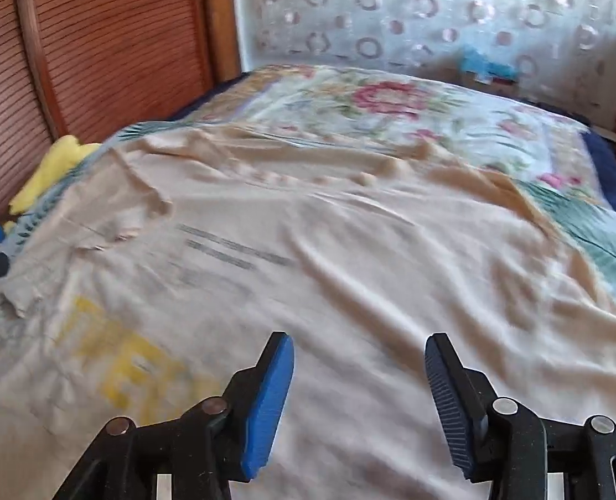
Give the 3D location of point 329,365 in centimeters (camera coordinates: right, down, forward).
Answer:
(0.9, 5.3, 15.2)

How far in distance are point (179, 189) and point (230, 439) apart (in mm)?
241

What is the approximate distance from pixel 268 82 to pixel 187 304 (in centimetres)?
116.5

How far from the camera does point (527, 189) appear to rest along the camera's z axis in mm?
239

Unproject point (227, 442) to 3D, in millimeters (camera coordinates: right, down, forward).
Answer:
(-19, 41, 66)

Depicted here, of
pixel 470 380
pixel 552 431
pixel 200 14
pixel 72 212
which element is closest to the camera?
pixel 552 431

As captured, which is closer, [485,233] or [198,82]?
[485,233]

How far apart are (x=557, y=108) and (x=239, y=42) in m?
2.00

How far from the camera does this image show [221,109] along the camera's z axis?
980mm

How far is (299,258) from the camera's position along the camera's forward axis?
202mm

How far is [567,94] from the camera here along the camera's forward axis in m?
1.34

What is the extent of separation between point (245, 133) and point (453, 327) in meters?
0.26

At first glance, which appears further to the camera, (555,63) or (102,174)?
(555,63)

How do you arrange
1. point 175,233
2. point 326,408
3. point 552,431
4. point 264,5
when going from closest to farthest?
point 552,431 < point 326,408 < point 175,233 < point 264,5

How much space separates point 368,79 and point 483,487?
132.6 centimetres

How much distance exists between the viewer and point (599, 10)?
0.93 meters

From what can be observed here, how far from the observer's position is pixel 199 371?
15.7 centimetres

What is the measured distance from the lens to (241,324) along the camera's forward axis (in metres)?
0.17

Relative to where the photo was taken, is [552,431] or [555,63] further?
[555,63]

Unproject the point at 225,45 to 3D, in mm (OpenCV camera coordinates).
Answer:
(-567, -1289, 1880)

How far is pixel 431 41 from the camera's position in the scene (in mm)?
1552

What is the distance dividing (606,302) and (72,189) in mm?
477

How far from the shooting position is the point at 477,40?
1.43 metres
